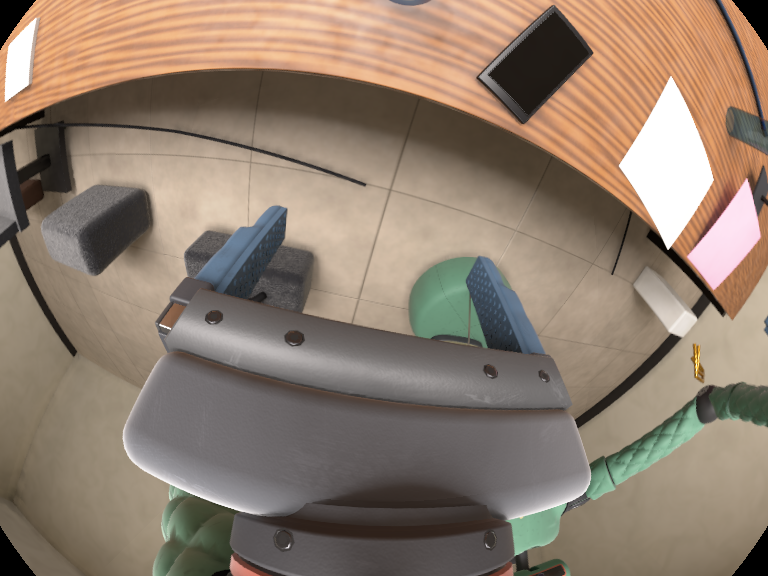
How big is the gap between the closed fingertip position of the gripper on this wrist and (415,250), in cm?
108.7

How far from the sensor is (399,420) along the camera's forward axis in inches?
1.94

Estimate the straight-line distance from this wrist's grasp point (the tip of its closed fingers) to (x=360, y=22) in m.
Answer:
0.246

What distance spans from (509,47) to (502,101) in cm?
6.5

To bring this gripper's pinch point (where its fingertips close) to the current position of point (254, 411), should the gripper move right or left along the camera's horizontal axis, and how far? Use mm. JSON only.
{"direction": "left", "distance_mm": 23}

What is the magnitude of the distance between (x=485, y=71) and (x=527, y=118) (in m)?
0.070

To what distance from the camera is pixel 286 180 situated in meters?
1.011

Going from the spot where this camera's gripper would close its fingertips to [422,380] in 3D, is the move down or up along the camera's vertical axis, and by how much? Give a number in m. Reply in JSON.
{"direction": "down", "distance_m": 0.045}

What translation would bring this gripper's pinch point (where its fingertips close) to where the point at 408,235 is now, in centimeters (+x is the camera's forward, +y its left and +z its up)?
(102.0, -10.8, 20.5)

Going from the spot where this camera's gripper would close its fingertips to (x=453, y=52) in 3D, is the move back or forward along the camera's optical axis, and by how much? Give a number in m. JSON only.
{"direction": "forward", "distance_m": 0.049}

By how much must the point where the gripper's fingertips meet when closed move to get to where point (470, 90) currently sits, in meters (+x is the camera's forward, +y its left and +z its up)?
(0.075, -0.092, 0.185)

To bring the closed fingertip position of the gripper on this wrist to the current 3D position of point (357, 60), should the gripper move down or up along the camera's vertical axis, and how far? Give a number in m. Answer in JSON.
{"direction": "up", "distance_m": 0.208}

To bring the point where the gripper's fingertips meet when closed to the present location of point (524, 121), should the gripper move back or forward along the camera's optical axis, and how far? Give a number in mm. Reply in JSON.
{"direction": "forward", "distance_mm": 83}

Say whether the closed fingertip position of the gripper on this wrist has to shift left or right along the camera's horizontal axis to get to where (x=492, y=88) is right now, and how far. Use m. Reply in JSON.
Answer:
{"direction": "right", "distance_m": 0.114}

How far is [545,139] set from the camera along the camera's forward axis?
25.0cm

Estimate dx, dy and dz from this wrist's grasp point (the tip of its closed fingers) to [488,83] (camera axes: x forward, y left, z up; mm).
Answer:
(61, -109, 188)

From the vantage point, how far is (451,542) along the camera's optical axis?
0.026 metres

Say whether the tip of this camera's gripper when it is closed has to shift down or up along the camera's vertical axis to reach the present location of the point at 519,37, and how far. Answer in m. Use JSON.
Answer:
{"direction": "up", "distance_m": 0.237}

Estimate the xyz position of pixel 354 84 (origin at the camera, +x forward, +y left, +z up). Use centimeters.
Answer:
(77.8, 10.5, 72.4)
